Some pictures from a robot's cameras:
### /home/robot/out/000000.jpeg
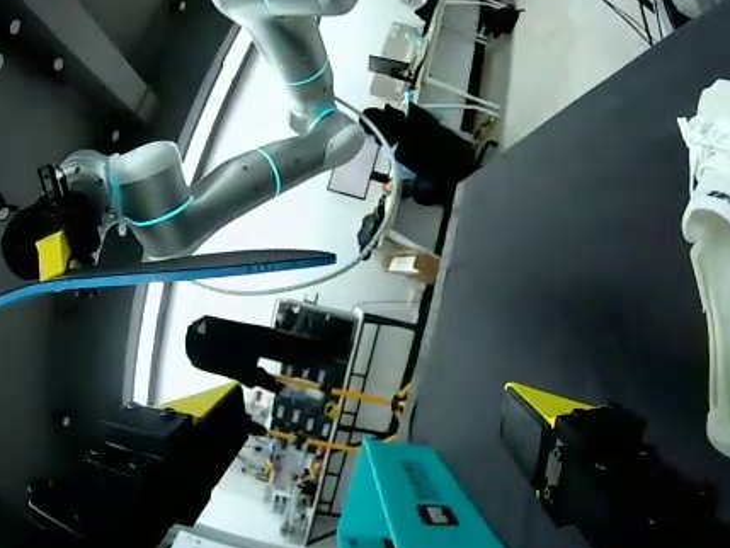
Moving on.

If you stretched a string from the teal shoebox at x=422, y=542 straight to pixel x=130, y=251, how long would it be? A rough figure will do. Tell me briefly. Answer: About 3.2m.
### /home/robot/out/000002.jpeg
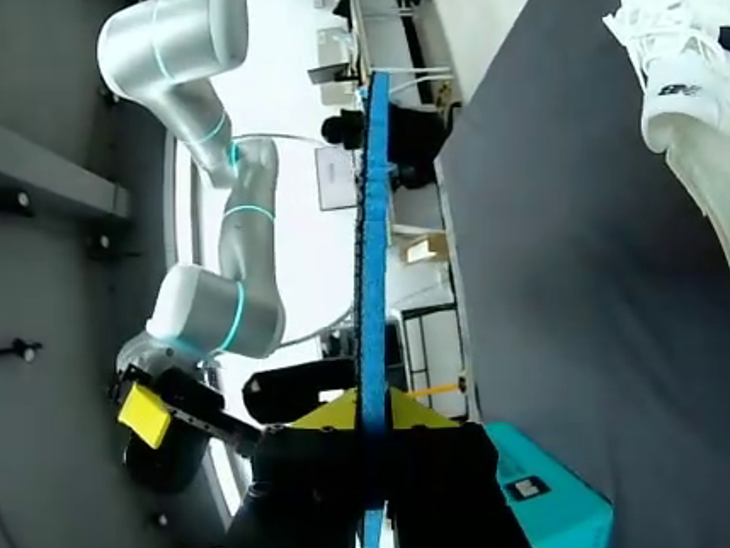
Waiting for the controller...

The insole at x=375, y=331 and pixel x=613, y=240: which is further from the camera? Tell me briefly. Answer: The more distant is pixel x=613, y=240.
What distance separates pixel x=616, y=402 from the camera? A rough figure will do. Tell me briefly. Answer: Roughly 0.3m from the viewpoint.
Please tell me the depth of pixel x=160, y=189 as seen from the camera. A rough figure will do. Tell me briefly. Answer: Depth: 2.8m.
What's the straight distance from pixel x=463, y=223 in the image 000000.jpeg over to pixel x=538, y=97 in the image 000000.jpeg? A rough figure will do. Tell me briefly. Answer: About 1.8m.
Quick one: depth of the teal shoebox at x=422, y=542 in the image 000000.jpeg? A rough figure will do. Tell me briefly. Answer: Approximately 0.4m.
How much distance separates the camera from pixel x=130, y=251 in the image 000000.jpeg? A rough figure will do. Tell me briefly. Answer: It's 2.7m away.
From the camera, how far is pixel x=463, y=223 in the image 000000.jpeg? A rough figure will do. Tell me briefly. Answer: Its depth is about 0.9m.
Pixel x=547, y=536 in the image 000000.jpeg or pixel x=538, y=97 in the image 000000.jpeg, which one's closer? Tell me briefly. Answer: It looks like pixel x=547, y=536 in the image 000000.jpeg is nearer.
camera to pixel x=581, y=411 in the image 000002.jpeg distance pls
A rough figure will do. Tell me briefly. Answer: It's 0.4m away.
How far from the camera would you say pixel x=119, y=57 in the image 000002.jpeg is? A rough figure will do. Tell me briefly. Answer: Looks like 0.3m.
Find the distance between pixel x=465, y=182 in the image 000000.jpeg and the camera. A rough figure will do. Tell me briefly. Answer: That's 1.0m.
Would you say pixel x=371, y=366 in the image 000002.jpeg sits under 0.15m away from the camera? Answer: Yes.
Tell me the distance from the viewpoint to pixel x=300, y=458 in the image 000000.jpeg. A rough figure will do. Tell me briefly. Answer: Looks like 3.1m.
